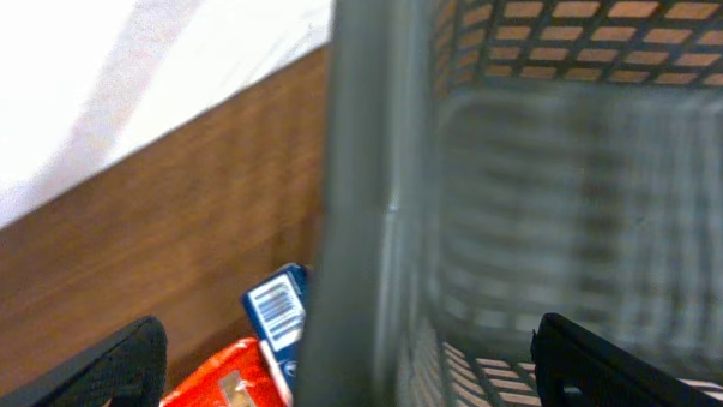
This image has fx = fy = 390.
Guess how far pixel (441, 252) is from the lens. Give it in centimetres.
Depth: 32.4 centimetres.
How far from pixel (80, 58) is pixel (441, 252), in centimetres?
The distance is about 30.9 centimetres.
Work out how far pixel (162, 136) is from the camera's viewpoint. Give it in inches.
The camera is 15.7 inches from pixel (162, 136).
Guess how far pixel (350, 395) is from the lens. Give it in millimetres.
73 millimetres from the camera.
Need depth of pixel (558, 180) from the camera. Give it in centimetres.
Depth: 32.9 centimetres.
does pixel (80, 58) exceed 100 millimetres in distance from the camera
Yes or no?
yes
